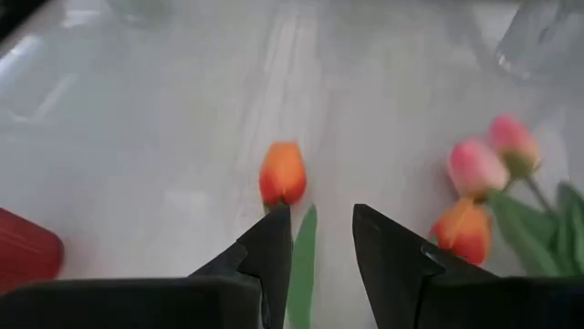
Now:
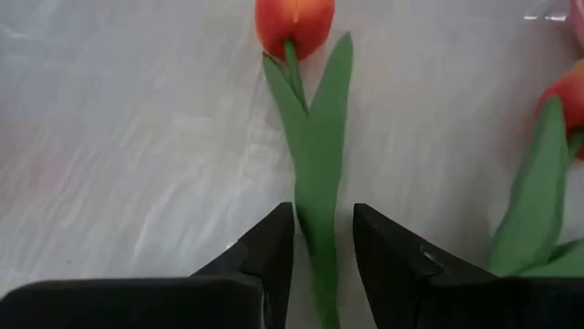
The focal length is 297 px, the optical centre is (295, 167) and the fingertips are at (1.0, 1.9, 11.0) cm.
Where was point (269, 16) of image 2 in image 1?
[269, 188]
